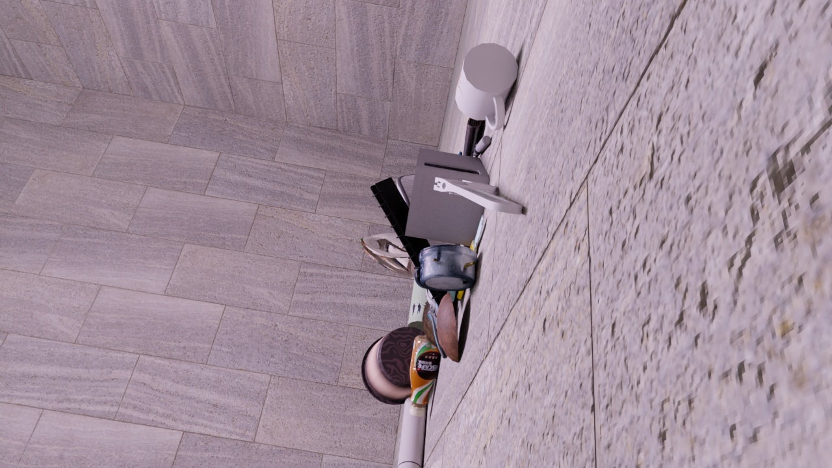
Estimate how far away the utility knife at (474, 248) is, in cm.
95.3
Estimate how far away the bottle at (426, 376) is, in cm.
126.8
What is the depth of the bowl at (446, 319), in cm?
114.1
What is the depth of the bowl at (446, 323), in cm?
93.8
